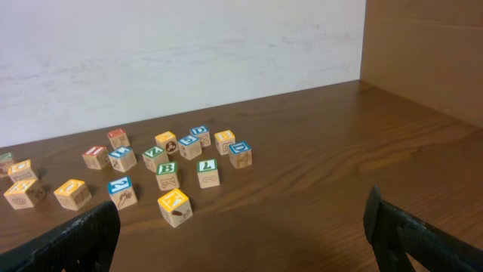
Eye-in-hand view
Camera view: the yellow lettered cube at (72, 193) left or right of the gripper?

Left.

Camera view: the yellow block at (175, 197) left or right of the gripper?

Left.

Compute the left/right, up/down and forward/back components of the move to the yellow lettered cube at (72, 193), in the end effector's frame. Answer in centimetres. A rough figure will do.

Left 23 centimetres, down 14 centimetres and forward 20 centimetres.

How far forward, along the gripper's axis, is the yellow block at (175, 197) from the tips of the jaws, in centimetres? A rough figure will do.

Roughly 18 centimetres.

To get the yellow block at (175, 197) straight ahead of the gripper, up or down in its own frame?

Down.

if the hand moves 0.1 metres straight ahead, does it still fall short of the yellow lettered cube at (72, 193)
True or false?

True.

